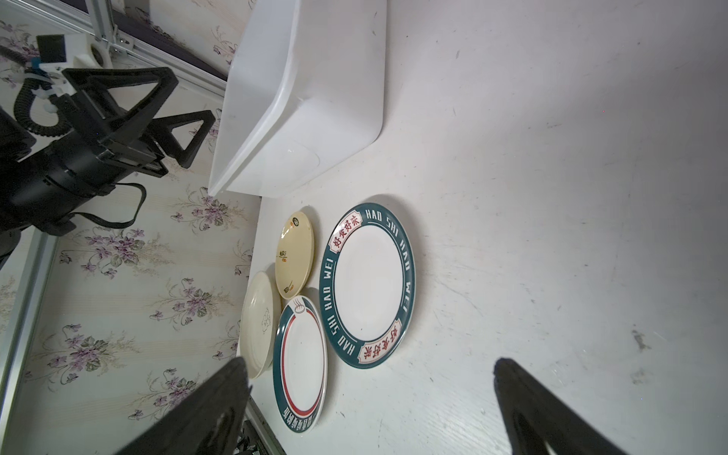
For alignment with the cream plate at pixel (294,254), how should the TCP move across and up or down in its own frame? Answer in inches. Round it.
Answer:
Left 6 inches; down 7 inches
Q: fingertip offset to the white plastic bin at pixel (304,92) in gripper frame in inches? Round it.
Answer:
Left 3 inches; up 3 inches; forward 9 inches
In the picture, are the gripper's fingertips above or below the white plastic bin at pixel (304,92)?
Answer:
Below
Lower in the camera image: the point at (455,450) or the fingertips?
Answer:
The point at (455,450)
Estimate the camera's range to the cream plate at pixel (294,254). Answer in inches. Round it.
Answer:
20 inches
